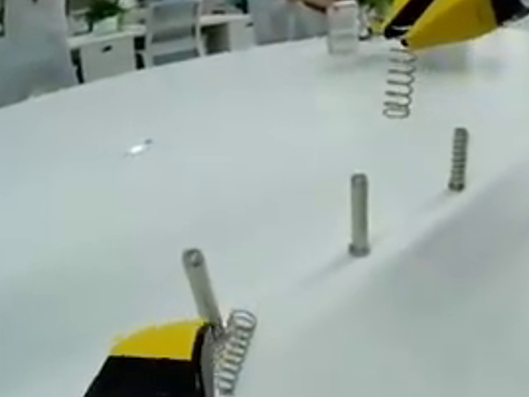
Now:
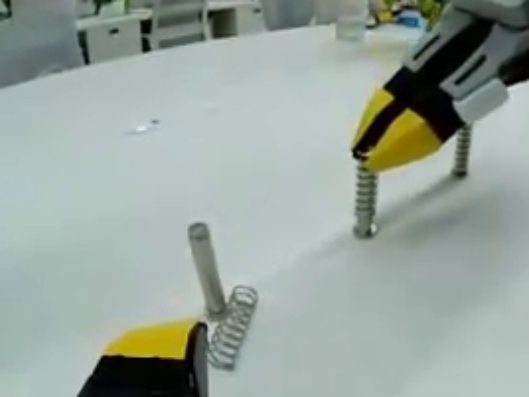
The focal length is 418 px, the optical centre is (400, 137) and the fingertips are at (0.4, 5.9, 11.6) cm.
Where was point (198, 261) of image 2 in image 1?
[194, 286]
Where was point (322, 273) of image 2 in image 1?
[320, 292]
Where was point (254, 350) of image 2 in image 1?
[253, 373]
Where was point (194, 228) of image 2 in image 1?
[188, 254]
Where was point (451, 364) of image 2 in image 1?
[450, 379]
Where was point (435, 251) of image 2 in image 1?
[432, 265]
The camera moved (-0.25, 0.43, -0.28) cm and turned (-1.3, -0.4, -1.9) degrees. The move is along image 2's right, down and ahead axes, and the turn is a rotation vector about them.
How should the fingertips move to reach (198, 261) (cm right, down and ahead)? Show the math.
Match in image 1: (194, 286)
Lens distortion: too large to triangulate
Depth by eye ≈ 18.9 cm
Right of the camera ≈ -10.3 cm
Down from the camera ≈ 6.3 cm
From the fingertips = (right, down, depth) - fingertips = (-10.3, 6.3, 18.9) - (0.4, 5.9, 11.6) = (-10.7, 0.4, 7.3) cm
Between the fingers? no
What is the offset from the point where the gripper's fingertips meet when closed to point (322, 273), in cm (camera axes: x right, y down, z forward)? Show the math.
Match in image 1: (320, 292)
Lens distortion: too large to triangulate
Depth by eye ≈ 25.1 cm
Right of the camera ≈ -4.9 cm
Down from the camera ≈ 8.6 cm
From the fingertips = (right, down, depth) - fingertips = (-4.9, 8.6, 25.1) - (0.4, 5.9, 11.6) = (-5.3, 2.7, 13.5) cm
Between the fingers? no
